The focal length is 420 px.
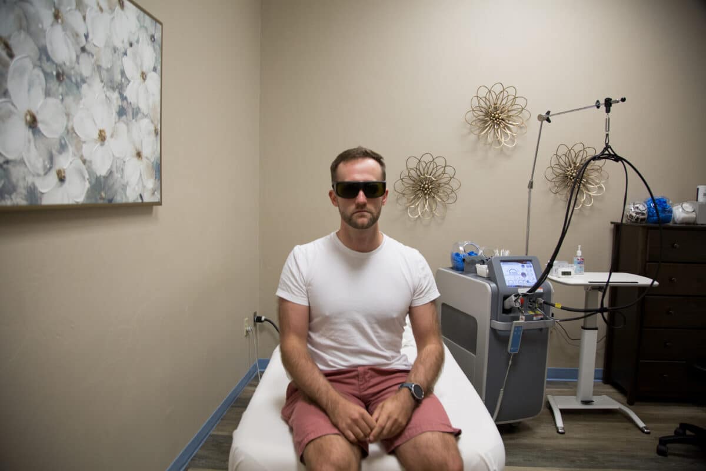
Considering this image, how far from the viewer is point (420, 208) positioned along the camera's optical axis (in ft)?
9.34

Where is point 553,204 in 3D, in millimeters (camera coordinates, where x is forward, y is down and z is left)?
(2807, -209, -1332)

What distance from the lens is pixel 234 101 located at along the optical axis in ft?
7.88

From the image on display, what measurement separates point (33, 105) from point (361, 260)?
983 millimetres

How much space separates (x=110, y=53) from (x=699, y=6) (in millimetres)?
3429

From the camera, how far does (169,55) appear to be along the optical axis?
169 centimetres

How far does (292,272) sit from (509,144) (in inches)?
78.0

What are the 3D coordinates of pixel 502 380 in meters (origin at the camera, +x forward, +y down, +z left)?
(2.10, 0.72, -0.74)

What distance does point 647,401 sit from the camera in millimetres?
2551

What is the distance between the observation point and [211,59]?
6.86ft

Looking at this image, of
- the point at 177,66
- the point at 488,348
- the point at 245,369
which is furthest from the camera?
the point at 245,369

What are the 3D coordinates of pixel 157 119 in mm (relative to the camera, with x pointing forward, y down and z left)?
(1571, -432, 726)

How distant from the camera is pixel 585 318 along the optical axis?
2328mm

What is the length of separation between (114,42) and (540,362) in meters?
2.26

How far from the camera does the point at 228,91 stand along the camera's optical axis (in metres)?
2.31

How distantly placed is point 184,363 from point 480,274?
1.51m

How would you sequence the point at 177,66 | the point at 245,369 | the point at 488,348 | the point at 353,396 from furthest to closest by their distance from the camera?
the point at 245,369 → the point at 488,348 → the point at 177,66 → the point at 353,396

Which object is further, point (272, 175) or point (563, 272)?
point (272, 175)

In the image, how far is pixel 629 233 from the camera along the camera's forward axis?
262cm

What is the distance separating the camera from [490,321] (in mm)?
2074

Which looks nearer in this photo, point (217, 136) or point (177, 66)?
point (177, 66)

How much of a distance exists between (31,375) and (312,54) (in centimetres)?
240

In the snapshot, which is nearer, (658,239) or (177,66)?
(177,66)
